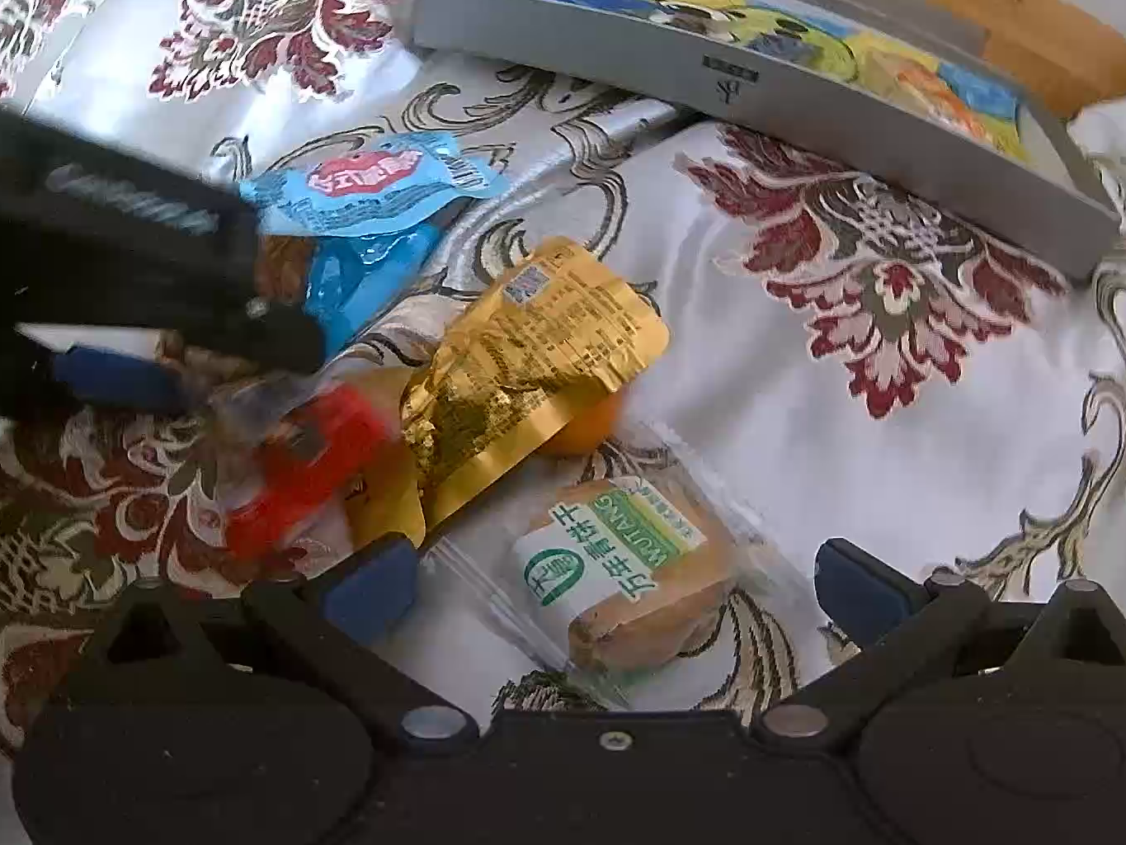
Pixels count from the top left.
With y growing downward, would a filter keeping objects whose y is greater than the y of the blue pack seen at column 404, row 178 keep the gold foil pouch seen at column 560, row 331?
yes

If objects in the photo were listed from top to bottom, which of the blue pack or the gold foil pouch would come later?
the gold foil pouch

